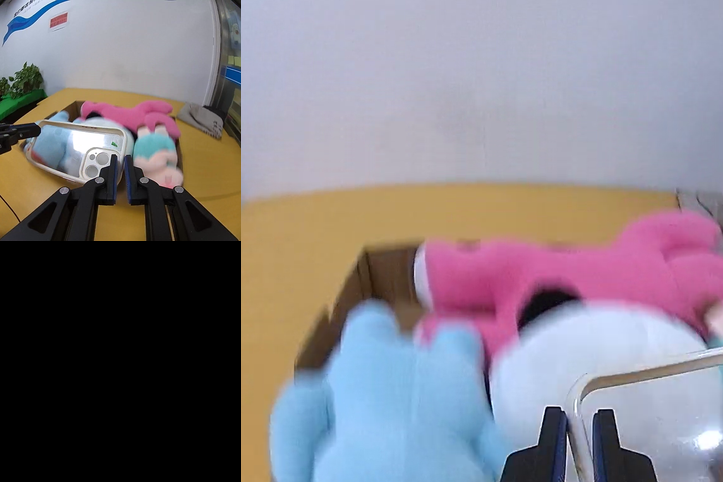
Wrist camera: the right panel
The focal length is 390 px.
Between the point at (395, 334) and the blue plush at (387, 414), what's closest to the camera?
blue plush at (387, 414)
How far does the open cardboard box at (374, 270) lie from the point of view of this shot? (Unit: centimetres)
44
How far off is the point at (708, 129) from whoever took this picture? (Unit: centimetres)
86
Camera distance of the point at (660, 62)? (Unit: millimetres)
783
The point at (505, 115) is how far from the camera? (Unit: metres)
0.84
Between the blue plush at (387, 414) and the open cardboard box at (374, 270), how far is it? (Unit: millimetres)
248
